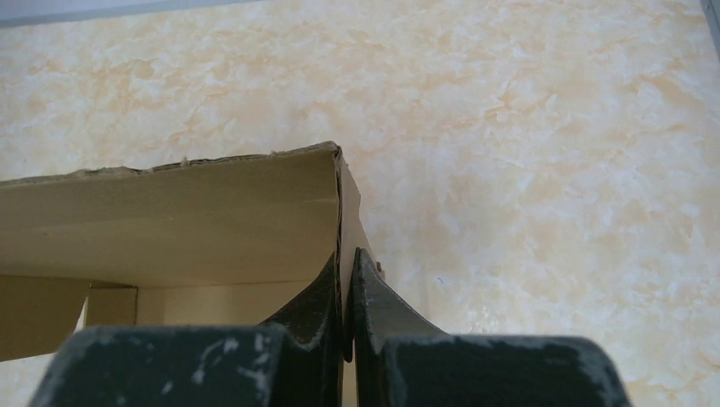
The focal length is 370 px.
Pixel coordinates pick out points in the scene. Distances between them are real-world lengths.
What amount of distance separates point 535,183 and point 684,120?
16.8 cm

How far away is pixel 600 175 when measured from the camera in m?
0.364

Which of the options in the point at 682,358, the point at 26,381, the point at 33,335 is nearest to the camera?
the point at 33,335

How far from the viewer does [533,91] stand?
39.0 cm

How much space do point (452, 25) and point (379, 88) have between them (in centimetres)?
11.5

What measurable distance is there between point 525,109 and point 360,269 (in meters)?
0.342

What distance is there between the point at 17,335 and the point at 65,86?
0.339 m

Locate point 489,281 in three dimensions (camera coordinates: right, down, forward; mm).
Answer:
(123, 73, 349)

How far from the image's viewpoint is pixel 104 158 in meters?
0.414

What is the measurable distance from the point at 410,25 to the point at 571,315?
1.149 feet

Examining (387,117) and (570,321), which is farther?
(387,117)

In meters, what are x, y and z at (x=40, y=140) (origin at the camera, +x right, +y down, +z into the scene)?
(-0.377, -0.077, 0.427)

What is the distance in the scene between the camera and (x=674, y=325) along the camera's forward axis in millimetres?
327

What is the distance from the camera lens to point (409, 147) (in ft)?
1.269

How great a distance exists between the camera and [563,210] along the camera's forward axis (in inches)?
14.12

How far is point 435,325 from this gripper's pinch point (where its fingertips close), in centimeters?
22.9

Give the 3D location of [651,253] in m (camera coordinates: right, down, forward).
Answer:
(0.276, 0.045, 0.343)

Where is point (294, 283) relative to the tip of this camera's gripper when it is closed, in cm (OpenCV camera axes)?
(-5.9, 5.3, 20.0)

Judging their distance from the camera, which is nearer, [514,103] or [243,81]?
[514,103]

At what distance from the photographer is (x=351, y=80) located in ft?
1.347

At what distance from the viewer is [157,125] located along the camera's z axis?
16.47 inches

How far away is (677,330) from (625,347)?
5.0 centimetres

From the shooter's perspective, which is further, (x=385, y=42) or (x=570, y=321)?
(x=385, y=42)

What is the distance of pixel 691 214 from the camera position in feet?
1.141

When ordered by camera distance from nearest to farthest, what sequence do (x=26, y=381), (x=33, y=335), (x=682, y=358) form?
1. (x=33, y=335)
2. (x=682, y=358)
3. (x=26, y=381)

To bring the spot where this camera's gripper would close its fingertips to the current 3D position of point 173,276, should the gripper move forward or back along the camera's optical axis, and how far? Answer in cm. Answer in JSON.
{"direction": "forward", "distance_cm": 15.3}

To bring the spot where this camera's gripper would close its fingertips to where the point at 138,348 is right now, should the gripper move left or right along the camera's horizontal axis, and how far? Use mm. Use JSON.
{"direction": "left", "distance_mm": 16}
